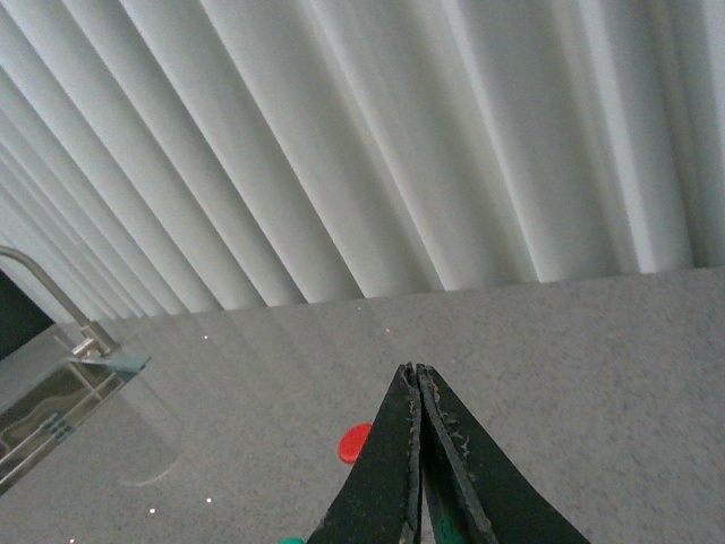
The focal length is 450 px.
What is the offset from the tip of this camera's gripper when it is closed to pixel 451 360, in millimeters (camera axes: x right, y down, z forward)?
(94, 74, 422)

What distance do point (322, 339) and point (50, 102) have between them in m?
0.647

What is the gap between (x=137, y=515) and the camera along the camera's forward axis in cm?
55.3

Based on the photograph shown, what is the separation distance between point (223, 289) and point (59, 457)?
420mm

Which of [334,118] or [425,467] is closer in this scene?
[425,467]

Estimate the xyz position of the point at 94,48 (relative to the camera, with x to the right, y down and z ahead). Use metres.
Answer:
(-0.406, -0.346, 0.675)

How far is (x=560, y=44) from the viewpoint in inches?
17.28

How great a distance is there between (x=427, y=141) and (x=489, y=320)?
0.231 meters

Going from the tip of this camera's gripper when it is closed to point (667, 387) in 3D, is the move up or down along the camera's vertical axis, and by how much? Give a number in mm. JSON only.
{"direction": "down", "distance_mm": 68}

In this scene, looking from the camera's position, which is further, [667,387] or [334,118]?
[334,118]

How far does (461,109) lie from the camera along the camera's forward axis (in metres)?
0.518

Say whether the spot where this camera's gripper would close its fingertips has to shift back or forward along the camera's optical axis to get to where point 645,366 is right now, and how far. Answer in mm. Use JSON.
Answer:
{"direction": "forward", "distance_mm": 293}

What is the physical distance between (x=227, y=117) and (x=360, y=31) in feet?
0.821

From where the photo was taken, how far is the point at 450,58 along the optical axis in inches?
19.06

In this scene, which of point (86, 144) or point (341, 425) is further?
point (86, 144)

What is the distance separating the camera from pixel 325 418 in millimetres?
538

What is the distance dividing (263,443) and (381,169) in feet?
1.271

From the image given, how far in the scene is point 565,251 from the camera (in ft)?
1.782

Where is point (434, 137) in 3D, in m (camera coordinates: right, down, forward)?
(0.087, -0.169, 0.547)

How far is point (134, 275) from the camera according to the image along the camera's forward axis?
42.52 inches

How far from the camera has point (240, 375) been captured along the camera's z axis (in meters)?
0.731

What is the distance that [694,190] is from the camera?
457 millimetres

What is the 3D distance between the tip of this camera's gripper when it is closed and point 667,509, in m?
0.304

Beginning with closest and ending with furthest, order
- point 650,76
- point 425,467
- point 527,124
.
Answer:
point 425,467, point 650,76, point 527,124

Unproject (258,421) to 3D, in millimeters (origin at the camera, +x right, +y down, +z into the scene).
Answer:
(-138, 190, 596)

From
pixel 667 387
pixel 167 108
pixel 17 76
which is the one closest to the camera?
pixel 667 387

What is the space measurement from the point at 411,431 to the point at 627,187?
489 mm
